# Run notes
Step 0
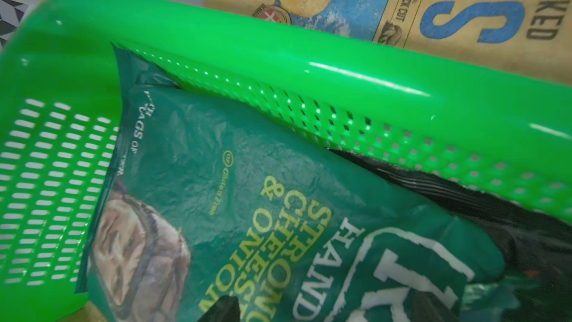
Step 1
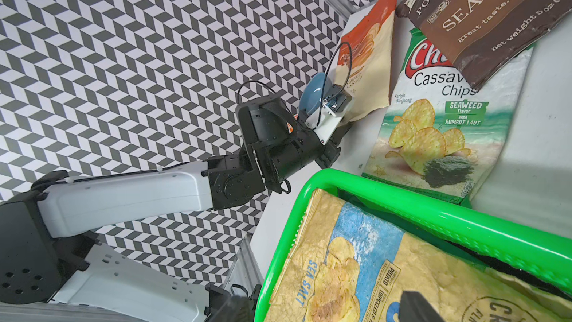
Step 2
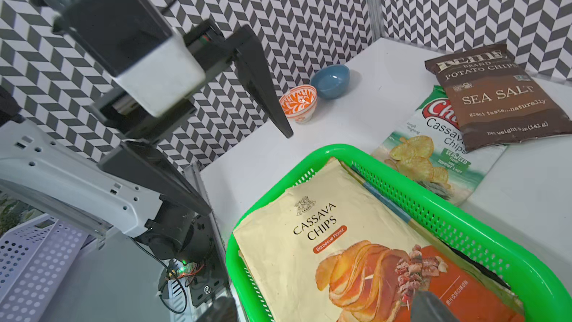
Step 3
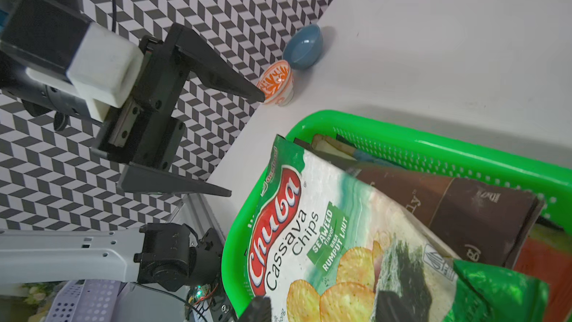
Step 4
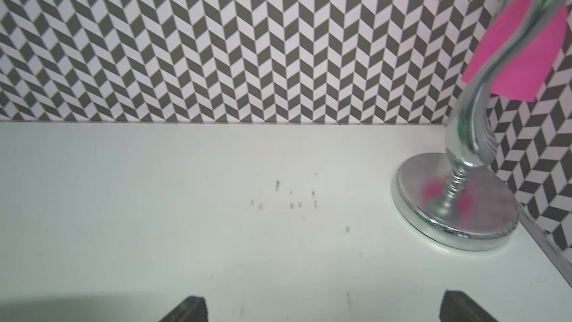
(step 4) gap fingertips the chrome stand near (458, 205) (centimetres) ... 27.4
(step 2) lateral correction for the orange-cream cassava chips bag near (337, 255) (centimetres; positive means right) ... 3.6
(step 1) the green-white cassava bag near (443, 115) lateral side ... right
